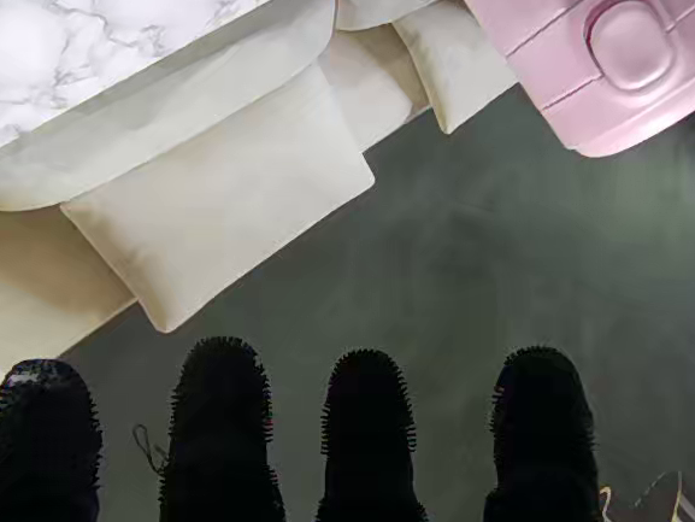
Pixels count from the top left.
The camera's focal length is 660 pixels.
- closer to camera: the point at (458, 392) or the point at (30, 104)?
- the point at (30, 104)
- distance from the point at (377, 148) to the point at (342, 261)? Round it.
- ~15 cm
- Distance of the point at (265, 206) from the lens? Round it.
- ~69 cm
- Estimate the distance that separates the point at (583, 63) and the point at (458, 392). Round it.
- ~59 cm
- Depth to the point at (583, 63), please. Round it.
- ~19 cm
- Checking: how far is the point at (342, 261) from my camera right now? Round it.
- ~73 cm
